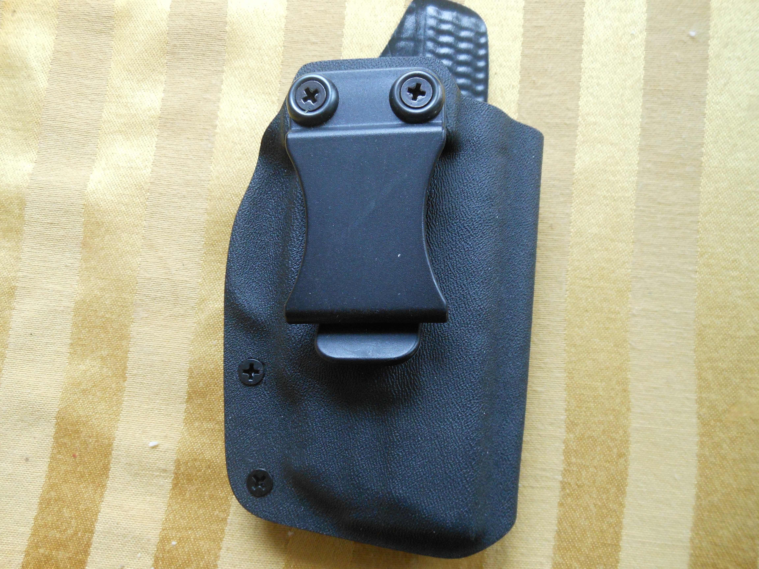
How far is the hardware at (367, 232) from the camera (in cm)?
13.8
